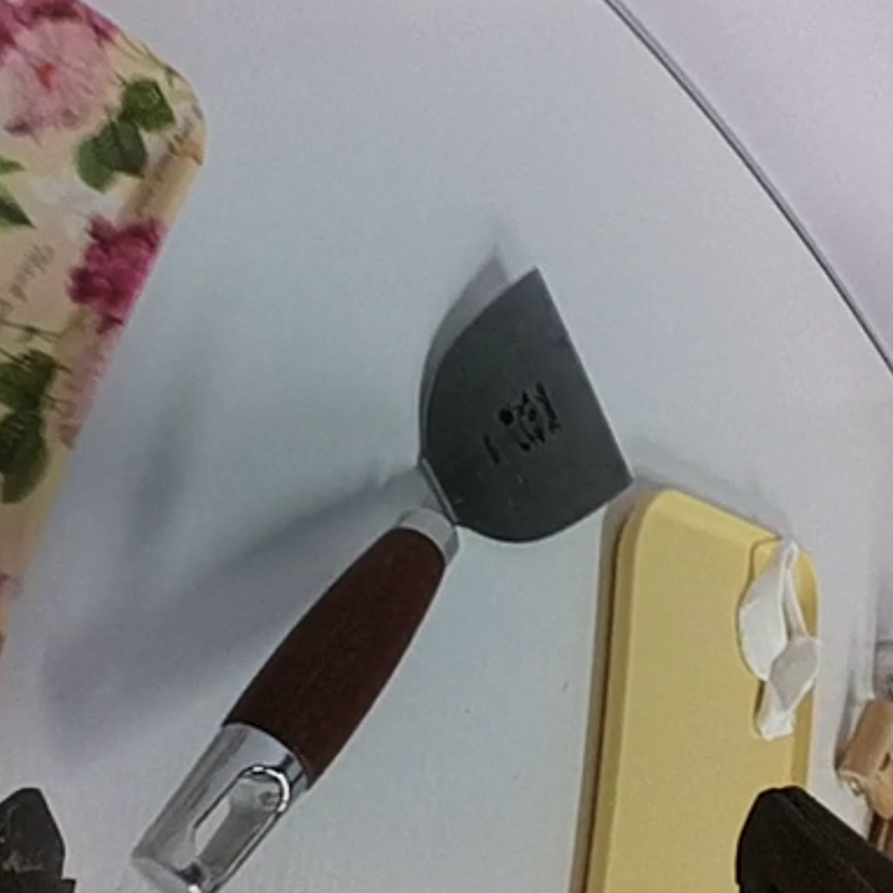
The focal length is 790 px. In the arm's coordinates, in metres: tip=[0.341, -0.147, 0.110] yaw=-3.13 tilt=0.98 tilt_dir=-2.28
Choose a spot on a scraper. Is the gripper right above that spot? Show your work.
Scraper: pixel (341, 654)
Going straight down, the gripper lands at: (100, 735)
Error right in the image ≈ 0.040 m
Error up in the image ≈ 0.022 m
Image right, in the arm's axes = (cos(yaw), sin(yaw)) = (cos(-3.13), sin(-3.13)) = (-1.000, -0.012)
Image up, in the arm's axes = (-sin(yaw), cos(yaw)) = (0.012, -1.000)
Move = error right × image right + error up × image up = 0.040 × (-1.000, -0.012) + 0.022 × (0.012, -1.000) = (-0.040, -0.022) m
Target = tip + move = (0.341, -0.147) + (-0.040, -0.022) = (0.301, -0.169) m
Distance to move = √((-0.040)² + (-0.022)²) = 0.046 m
Lined up (within 0.02 m)? 0.046 ≥ 0.02, so no
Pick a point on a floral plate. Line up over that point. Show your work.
Floral plate: pixel (38, 292)
Going straight down, the gripper lands at: (100, 735)
Error right in the image ≈ -0.025 m
Error up in the image ≈ 0.102 m
Image right, in the arm's axes = (cos(yaw), sin(yaw)) = (cos(-3.13), sin(-3.13)) = (-1.000, -0.012)
Image up, in the arm's axes = (-sin(yaw), cos(yaw)) = (0.012, -1.000)
Move = error right × image right + error up × image up = -0.025 × (-1.000, -0.012) + 0.102 × (0.012, -1.000) = (0.026, -0.102) m
Target = tip + move = (0.341, -0.147) + (0.026, -0.102) = (0.367, -0.249) m
Distance to move = √(0.026² + (-0.102)²) = 0.105 m
Lined up to begin with (within 0.02 m)? 0.105 ≥ 0.02, so no
